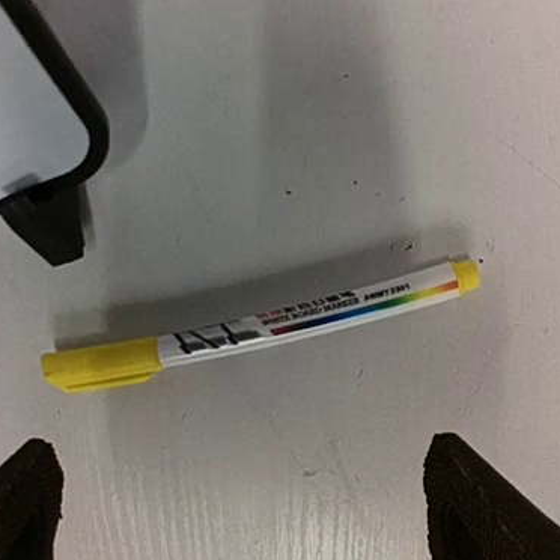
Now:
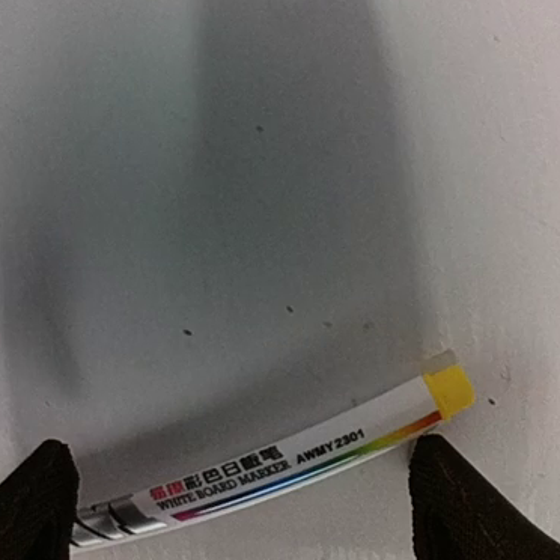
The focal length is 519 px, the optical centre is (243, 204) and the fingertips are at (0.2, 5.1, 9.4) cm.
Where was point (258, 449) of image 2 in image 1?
[338, 291]
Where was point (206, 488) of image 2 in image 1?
[299, 312]
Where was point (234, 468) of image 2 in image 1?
[320, 301]
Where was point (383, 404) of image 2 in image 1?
[422, 271]
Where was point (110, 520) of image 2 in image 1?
[222, 334]
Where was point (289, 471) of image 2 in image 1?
[359, 305]
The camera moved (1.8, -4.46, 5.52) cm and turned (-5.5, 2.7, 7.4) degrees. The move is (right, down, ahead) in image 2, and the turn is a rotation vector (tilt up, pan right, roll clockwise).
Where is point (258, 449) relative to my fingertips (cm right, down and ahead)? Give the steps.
Match in image 1: (338, 291)
Lens distortion: significant, but it mostly cancels in the depth
With the camera's turn undone = (338, 291) rotated by (5.5, -2.7, -7.4) degrees = (319, 229)
Shift in y = 229 - 449 = -220 px
Pixels from centre = 229 - 204 = 25 px
Depth = (focal length * move down - pixels from centre * move ahead) / shift = (519 * (-4.46) - 25 * 5.52) / (-220) = (-2314.74 - 138) / (-220) = -2452.74 / (-220) = 11.1 cm
Right of the camera: about 0.3 cm
Down from the camera: about 5.7 cm
Offset = (right, down, depth) - fingertips = (0.3, 5.7, 11.1) - (0.2, 5.1, 9.4) = (0.1, 0.6, 1.7) cm
Between the fingers? maybe
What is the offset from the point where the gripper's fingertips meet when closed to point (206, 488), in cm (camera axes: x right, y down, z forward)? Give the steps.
Match in image 1: (299, 312)
Lens distortion: too large to triangulate
Estimated depth: about 9.9 cm
Right of the camera: about -0.8 cm
Down from the camera: about 6.1 cm
Offset = (right, down, depth) - fingertips = (-0.8, 6.1, 9.9) - (0.2, 5.1, 9.4) = (-1.0, 1.0, 0.5) cm
Between the fingers? maybe
